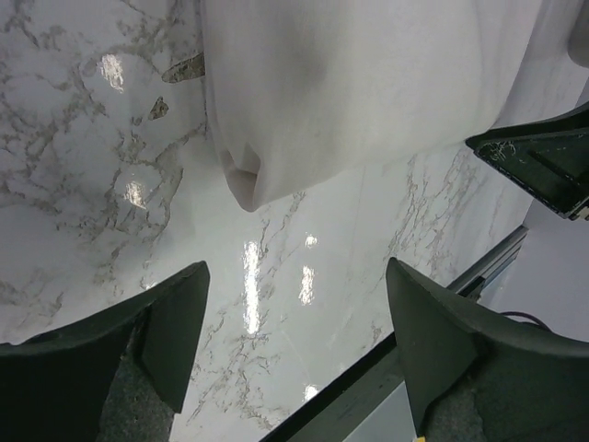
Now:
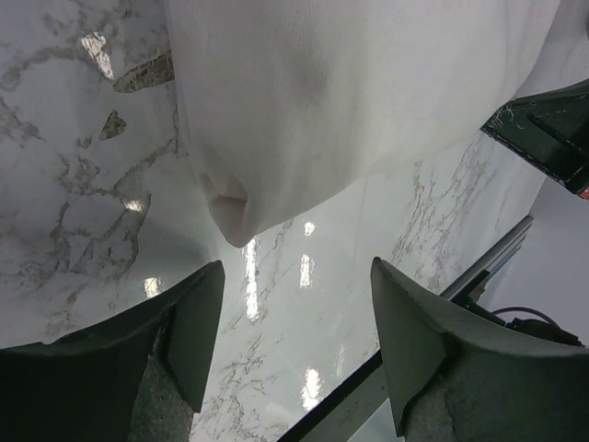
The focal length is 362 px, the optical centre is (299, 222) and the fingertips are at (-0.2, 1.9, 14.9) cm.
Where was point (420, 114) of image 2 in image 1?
[409, 110]
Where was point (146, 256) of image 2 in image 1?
[175, 223]
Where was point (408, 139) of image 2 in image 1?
[399, 132]
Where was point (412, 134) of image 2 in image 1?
[403, 128]
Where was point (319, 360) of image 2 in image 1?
[319, 347]
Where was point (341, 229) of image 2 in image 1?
[341, 218]
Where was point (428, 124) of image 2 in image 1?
[414, 119]
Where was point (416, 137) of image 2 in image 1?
[406, 131]
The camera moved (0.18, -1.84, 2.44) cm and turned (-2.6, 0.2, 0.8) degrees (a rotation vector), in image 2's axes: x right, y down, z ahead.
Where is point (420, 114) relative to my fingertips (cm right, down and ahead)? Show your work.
Match in image 1: (409, 110)
Lens distortion: small
With the camera's turn undone = (409, 110) rotated by (2.6, -0.2, -0.8) degrees = (408, 90)
Parallax in y = 90 − 114 = -24 px
Pixels from centre = 90 − 222 = -132 px
Depth = (focal length × move down − pixels from centre × move ahead) / parallax = (362 × (-1.84) − (-132) × 2.44) / (-24) = (-666.08 − (-322.08)) / (-24) = -344 / (-24) = 14.3 cm
Right of the camera = (x − centre x) × depth / focal length = (420 − 299) × 14.3 / 362 = 4.8 cm
Down from the camera = (y − centre y) × depth / focal length = (114 − 222) × 14.3 / 362 = -4.3 cm
Offset = (right, down, depth) − fingertips = (4.8, -4.3, 14.3) − (-0.2, 1.9, 14.9) = (5.0, -6.2, -0.6) cm
Would the fingertips close on that exact spot? no
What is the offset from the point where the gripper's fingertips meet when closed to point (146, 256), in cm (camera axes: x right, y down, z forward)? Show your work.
Match in image 1: (175, 223)
Lens distortion: small
With the camera's turn undone = (175, 223) rotated by (2.6, -0.2, -0.8) degrees = (173, 208)
Parallax in y = 208 − 256 = -48 px
Pixels from centre = 208 − 222 = -14 px
Depth = (focal length × move down − pixels from centre × move ahead) / parallax = (362 × (-1.84) − (-14) × 2.44) / (-48) = (-666.08 − (-34.16)) / (-48) = -631.92 / (-48) = 13.2 cm
Right of the camera = (x − centre x) × depth / focal length = (146 − 299) × 13.2 / 362 = -5.6 cm
Down from the camera = (y − centre y) × depth / focal length = (256 − 222) × 13.2 / 362 = 1.2 cm
Offset = (right, down, depth) − fingertips = (-5.6, 1.2, 13.2) − (-0.2, 1.9, 14.9) = (-5.4, -0.7, -1.7) cm
Would the fingertips close on that exact spot? no
